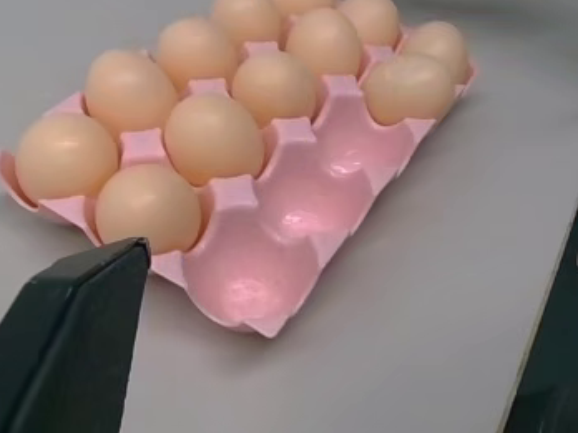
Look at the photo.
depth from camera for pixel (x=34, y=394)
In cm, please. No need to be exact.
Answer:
6 cm
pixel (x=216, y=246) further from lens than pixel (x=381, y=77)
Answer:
nope
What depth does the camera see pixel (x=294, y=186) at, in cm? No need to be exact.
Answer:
28 cm
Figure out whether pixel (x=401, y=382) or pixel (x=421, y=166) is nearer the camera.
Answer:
pixel (x=401, y=382)
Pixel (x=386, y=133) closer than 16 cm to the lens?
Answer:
nope
